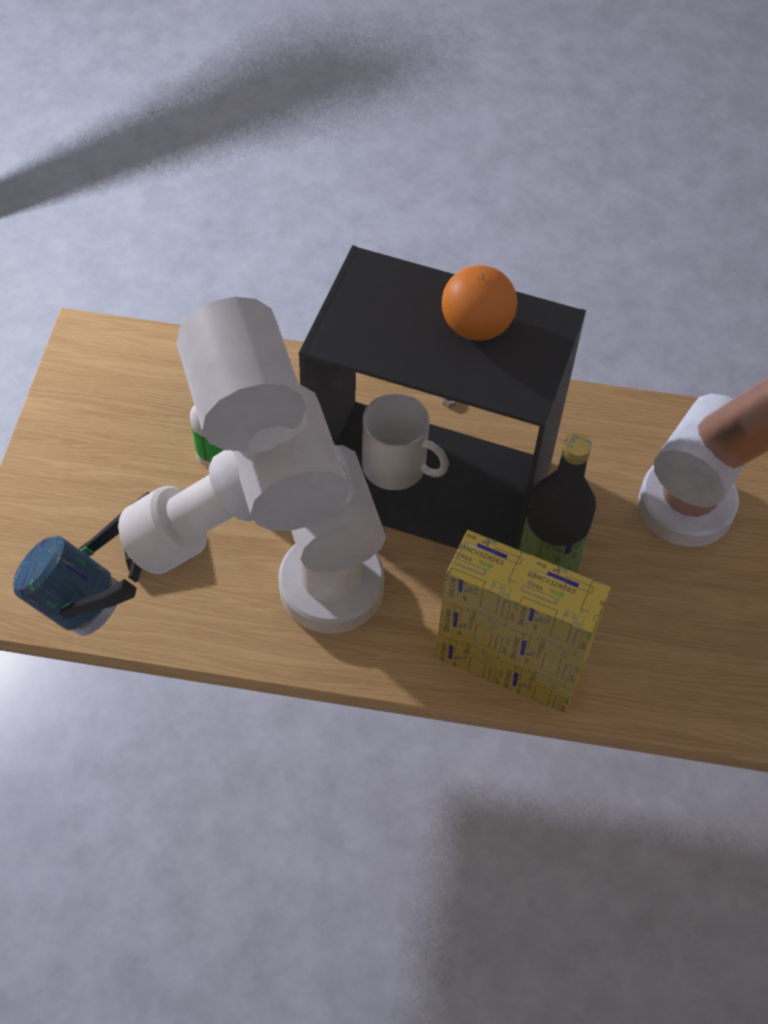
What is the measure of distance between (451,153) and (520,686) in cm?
181.7

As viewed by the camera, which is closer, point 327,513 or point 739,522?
point 327,513

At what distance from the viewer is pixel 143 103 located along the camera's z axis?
10.317ft

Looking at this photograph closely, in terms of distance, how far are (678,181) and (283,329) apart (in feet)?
3.274

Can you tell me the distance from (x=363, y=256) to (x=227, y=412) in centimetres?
41.9

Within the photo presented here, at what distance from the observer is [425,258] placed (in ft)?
9.520

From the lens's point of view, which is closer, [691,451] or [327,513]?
[327,513]

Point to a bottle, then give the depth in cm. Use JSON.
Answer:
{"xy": [561, 509], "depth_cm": 149.9}

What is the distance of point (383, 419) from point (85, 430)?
407 millimetres

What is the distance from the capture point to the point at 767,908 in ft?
7.081

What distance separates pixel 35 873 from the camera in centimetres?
216.0

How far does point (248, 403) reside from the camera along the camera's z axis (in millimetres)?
1221

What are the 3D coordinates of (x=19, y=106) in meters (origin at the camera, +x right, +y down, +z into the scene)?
(-0.859, -0.955, 3.129)

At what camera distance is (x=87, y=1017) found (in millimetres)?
2043

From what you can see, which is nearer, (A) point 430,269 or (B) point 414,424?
(A) point 430,269

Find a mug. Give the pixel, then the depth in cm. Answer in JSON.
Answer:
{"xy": [397, 428], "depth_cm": 177.4}

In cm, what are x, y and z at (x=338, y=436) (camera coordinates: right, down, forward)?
(-6.1, -10.2, 179.0)

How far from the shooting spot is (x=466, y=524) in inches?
67.96

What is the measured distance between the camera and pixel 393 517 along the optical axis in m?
1.729
